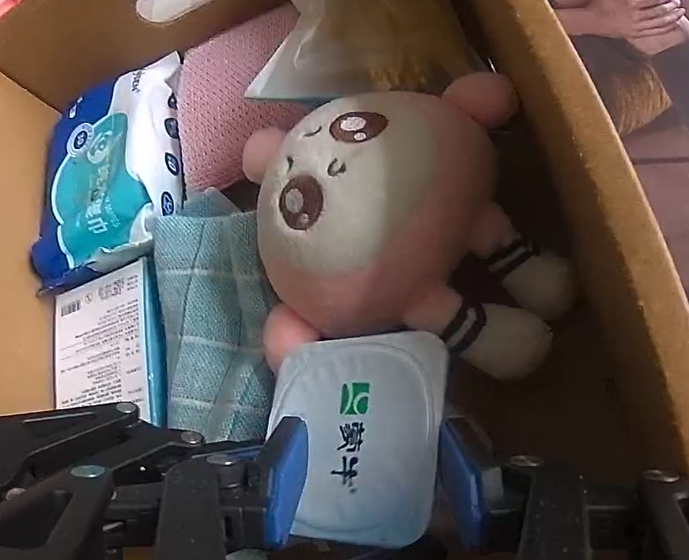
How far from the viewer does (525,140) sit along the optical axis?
223 millimetres

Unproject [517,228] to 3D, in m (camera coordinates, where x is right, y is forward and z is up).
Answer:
(0.064, 0.224, 0.019)

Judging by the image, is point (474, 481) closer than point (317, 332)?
Yes

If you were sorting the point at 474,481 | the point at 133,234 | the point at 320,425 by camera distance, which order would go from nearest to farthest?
the point at 474,481 → the point at 320,425 → the point at 133,234

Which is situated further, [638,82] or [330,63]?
[638,82]

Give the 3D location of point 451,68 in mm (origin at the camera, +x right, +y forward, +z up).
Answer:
(47, 259, 94)

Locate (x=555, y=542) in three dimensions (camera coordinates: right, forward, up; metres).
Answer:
(0.026, 0.069, -0.033)

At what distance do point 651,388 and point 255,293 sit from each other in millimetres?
161

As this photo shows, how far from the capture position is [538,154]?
0.216 meters

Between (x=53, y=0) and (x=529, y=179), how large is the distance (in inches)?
10.96

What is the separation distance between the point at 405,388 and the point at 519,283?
7.3 centimetres

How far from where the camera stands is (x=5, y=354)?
0.282 metres

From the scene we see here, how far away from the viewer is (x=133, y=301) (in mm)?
294

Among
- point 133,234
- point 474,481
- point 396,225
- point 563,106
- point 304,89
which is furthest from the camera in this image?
point 133,234

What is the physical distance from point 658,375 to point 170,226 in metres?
0.232

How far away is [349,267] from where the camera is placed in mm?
203

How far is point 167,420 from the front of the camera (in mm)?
260

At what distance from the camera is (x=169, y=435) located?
19.0cm

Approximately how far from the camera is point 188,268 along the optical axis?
10.89 inches

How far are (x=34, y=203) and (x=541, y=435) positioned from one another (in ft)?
0.989

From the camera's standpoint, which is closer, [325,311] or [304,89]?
[325,311]

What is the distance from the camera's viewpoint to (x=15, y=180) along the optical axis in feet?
1.061

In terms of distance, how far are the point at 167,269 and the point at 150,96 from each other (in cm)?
10.4
